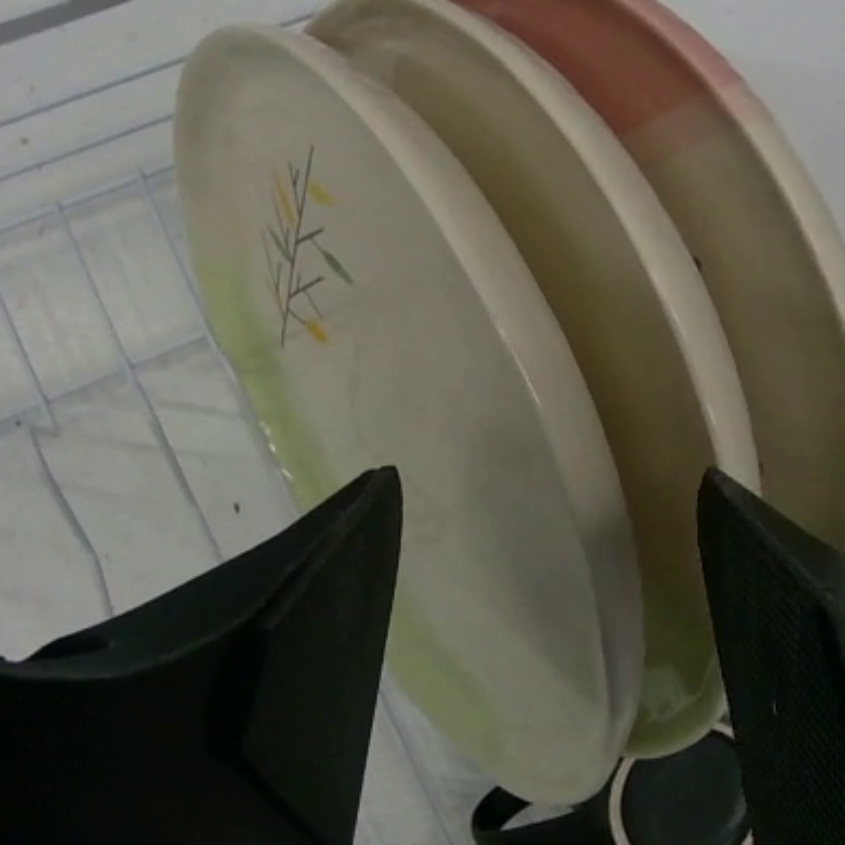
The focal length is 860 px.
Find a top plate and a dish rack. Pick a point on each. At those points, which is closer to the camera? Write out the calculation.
Top plate: at (386, 330), depth ≈ 19.0 cm
Dish rack: at (53, 456), depth ≈ 31.0 cm
Comparison: 19.0 < 31.0
Closer: top plate
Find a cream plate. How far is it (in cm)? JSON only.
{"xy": [592, 232], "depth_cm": 15.2}
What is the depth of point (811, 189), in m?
0.157
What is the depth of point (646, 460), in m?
0.159
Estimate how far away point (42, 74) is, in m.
0.319
